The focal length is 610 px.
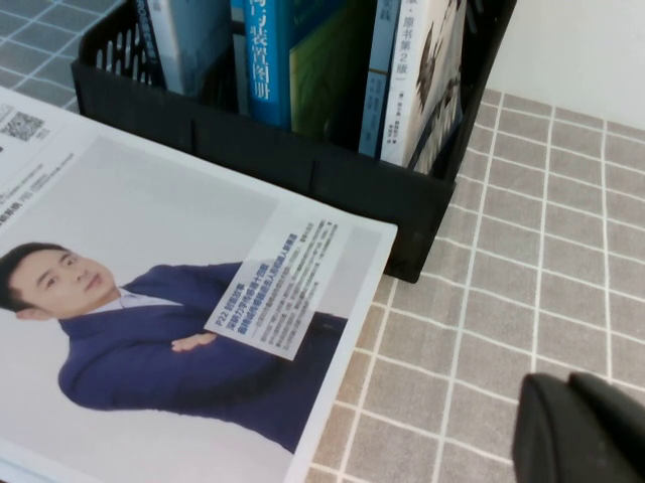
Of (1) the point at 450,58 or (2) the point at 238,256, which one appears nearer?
(2) the point at 238,256

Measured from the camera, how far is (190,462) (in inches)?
11.08

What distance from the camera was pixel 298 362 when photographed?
12.66 inches

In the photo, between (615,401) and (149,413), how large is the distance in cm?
23.9

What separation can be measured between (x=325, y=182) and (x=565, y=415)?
30.1 cm

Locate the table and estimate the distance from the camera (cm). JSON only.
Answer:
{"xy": [484, 332], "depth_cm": 40.7}

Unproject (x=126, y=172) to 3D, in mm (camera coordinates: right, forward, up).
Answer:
(-124, 392, 53)

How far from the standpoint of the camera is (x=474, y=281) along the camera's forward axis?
43.5 centimetres

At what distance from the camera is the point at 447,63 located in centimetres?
47.2

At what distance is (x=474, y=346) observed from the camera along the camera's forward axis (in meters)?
0.398

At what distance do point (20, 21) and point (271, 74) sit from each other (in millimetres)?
315

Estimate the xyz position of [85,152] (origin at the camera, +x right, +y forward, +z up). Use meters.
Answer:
(-0.152, 0.397, 0.066)

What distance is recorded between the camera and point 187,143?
0.402 metres

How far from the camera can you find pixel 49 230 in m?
0.355

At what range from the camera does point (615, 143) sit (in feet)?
1.876

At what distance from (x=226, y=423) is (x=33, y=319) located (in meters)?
0.116

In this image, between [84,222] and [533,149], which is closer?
[84,222]
